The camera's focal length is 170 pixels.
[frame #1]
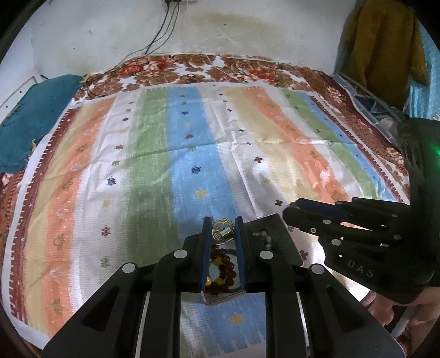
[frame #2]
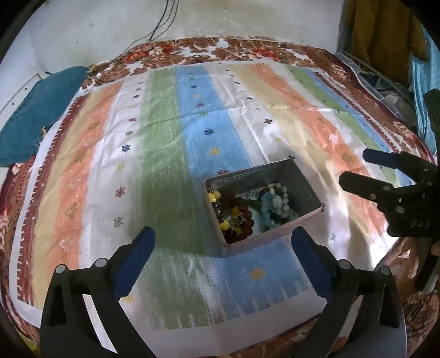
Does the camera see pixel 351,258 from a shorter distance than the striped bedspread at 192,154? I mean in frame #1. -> Yes.
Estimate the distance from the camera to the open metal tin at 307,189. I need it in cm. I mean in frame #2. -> That's 21.9 centimetres.
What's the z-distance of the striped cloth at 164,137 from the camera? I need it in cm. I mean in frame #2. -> Roughly 34.7 centimetres from the viewpoint.
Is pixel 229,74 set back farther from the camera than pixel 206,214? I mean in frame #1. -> Yes.
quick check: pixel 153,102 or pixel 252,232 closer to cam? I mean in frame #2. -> Pixel 252,232 is nearer.
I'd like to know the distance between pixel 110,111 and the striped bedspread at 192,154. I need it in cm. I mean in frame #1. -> approx 37.9 centimetres
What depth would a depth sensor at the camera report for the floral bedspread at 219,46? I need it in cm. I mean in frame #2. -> Maybe 68.6 centimetres.
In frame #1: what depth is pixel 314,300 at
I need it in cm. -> 4.6 centimetres, roughly.
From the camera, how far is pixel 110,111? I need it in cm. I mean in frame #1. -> Pixel 110,111 sits about 45.8 centimetres away.
